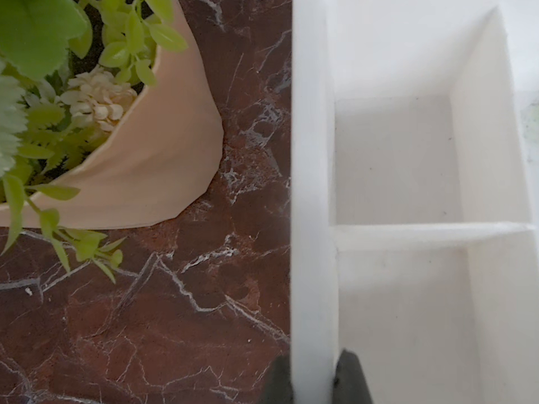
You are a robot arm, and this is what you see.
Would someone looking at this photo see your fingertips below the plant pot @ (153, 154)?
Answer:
Yes.
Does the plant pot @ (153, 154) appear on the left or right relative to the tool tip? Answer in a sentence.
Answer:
The plant pot @ (153, 154) lies to the gripper's left.
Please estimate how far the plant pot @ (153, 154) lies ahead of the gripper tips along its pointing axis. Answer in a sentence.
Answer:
Along the tool axis, the plant pot @ (153, 154) sits beyond the tool tip by 147 mm.
